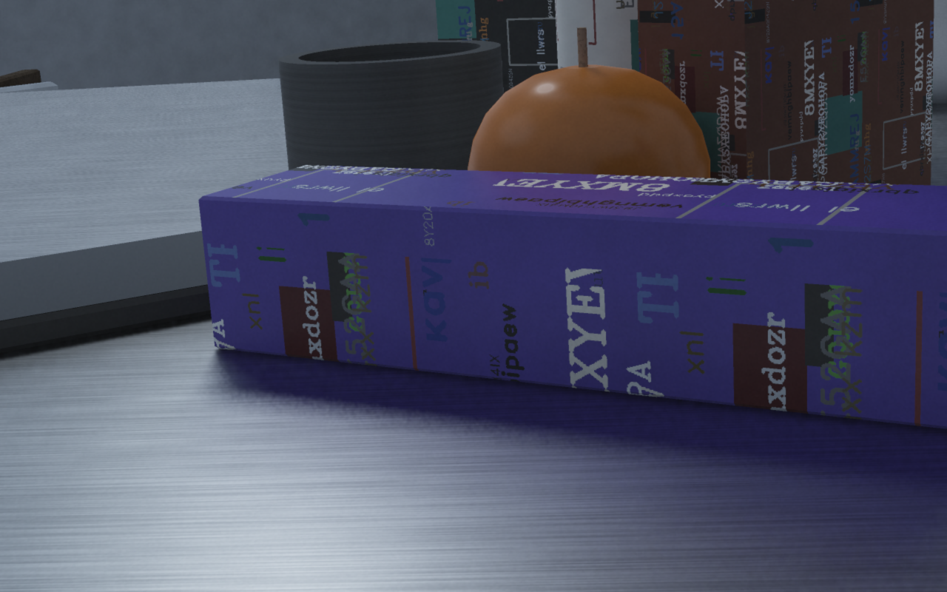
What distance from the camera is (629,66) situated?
18.30 inches

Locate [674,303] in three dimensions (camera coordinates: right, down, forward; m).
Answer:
(0.041, 0.001, 0.296)

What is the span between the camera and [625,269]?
30.0cm

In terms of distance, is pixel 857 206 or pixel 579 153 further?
pixel 579 153

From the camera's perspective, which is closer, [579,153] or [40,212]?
[579,153]

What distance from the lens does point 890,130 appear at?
43.3 cm

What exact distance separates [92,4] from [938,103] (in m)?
3.19

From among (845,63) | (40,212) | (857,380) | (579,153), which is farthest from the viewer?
(40,212)

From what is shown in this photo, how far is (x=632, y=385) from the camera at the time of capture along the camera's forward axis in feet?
1.00

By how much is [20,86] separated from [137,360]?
5.400 ft

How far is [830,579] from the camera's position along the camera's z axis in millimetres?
218

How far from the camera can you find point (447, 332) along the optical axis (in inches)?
12.80

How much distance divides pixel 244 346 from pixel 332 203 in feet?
0.15

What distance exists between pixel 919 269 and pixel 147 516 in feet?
0.49

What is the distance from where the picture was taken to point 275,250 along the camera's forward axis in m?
0.34

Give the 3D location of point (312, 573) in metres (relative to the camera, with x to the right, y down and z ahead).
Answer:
(-0.026, 0.044, 0.232)

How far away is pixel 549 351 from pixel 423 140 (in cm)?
26.7

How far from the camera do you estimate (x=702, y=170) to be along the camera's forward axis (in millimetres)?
374

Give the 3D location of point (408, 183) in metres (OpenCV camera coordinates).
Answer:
(-0.016, -0.027, 0.349)

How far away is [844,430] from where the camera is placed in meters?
0.28

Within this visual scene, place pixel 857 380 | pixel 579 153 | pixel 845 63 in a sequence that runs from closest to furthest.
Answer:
pixel 857 380 < pixel 579 153 < pixel 845 63

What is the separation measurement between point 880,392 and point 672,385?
0.04 metres

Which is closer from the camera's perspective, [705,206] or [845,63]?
[705,206]
